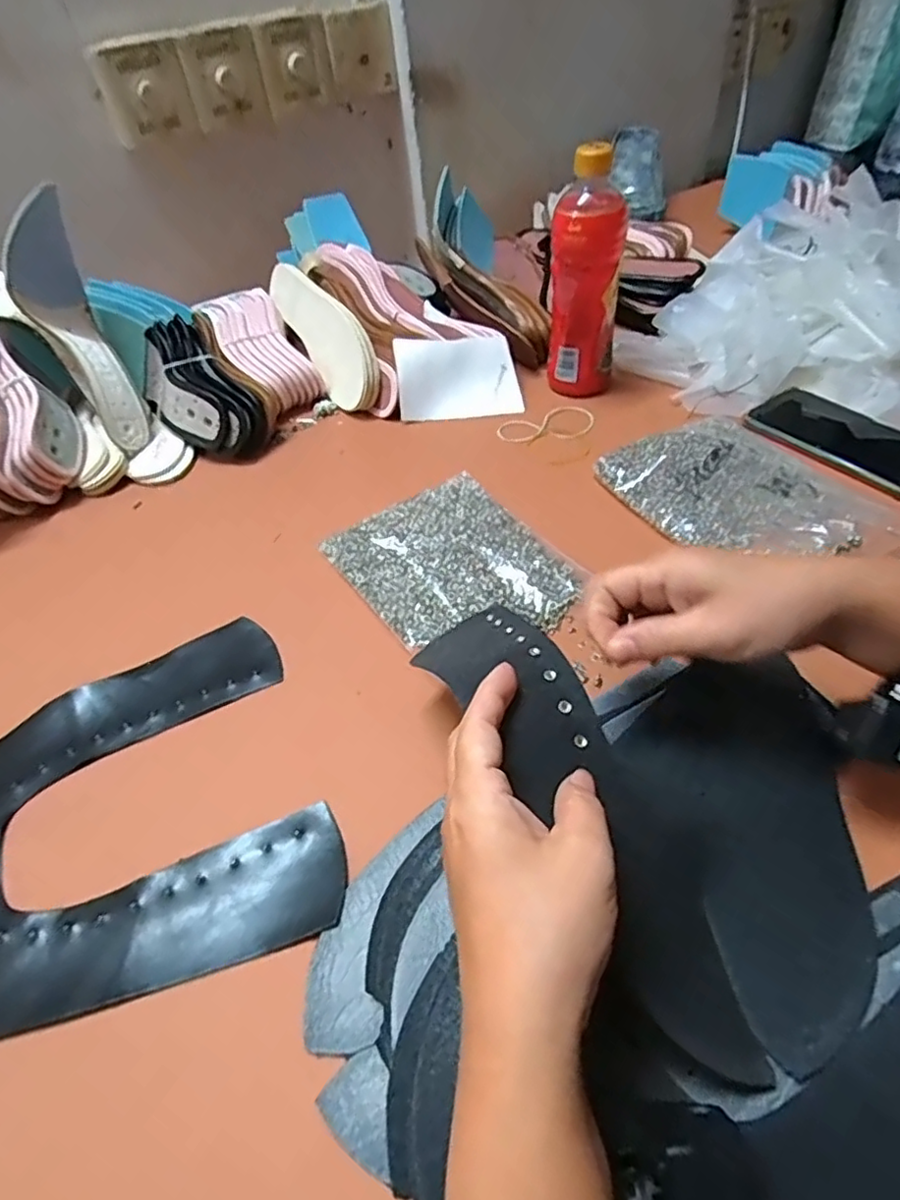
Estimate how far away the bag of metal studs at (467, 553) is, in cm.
49.2
